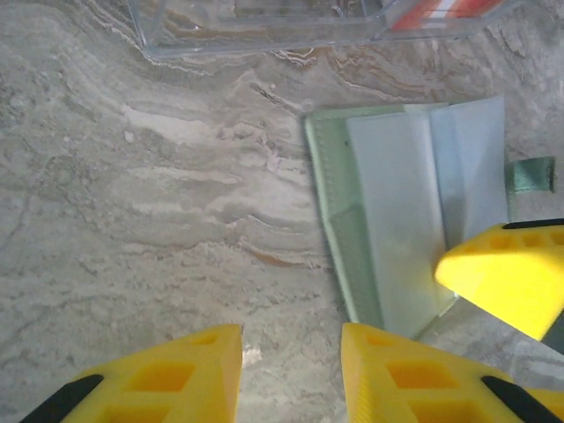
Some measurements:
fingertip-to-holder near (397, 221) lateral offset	49 millimetres to the right
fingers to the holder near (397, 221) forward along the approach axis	74 millimetres
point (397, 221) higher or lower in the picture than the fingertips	higher
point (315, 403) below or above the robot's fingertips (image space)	below
